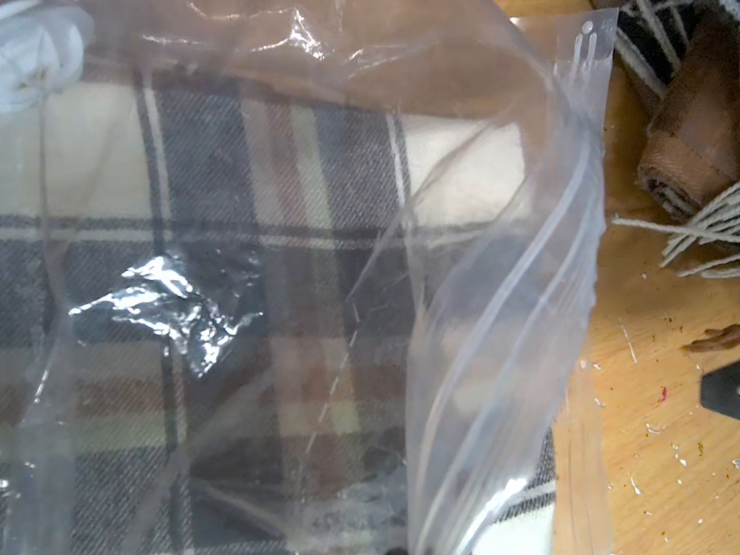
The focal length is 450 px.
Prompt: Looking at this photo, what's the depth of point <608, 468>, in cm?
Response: 27.4 centimeters

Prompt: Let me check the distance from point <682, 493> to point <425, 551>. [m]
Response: 0.290 meters

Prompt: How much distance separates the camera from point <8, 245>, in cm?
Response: 16.4 centimeters

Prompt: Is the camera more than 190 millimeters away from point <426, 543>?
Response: Nope

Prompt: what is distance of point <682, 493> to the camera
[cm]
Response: 28.0 centimeters

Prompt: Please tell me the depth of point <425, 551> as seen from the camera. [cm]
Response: 8.7 centimeters

